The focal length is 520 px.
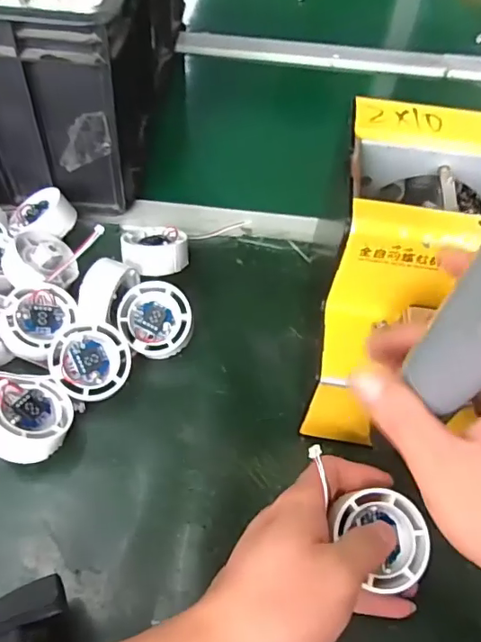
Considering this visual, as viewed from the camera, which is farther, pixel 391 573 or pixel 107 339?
pixel 107 339

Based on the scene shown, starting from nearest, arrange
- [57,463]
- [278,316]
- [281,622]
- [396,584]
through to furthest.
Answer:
[281,622]
[396,584]
[57,463]
[278,316]

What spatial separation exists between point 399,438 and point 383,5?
96.0cm

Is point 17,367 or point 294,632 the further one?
point 17,367

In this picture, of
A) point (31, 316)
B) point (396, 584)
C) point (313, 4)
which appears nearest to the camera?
point (396, 584)

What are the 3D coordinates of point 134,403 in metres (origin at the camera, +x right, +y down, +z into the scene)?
(-0.077, 0.061, 0.368)

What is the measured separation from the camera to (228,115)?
121.5 centimetres

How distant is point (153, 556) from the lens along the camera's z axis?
0.297 meters

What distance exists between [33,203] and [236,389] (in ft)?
0.797

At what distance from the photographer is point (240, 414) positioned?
1.189 feet

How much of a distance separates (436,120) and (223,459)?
25.5 centimetres

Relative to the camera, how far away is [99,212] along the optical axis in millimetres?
474

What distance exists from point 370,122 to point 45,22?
225 millimetres

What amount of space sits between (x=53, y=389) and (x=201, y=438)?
0.108 metres

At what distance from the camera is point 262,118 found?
123.9 cm

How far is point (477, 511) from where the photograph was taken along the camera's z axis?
0.212 metres

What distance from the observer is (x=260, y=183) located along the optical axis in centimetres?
128.4

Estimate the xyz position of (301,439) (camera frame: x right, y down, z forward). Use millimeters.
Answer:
(42, 83, 357)

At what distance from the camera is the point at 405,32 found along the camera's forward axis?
97.5cm

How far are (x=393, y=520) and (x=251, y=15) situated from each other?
0.915m

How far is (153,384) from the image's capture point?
378mm

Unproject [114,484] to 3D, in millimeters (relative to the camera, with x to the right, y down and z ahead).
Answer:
(-82, 107, 325)
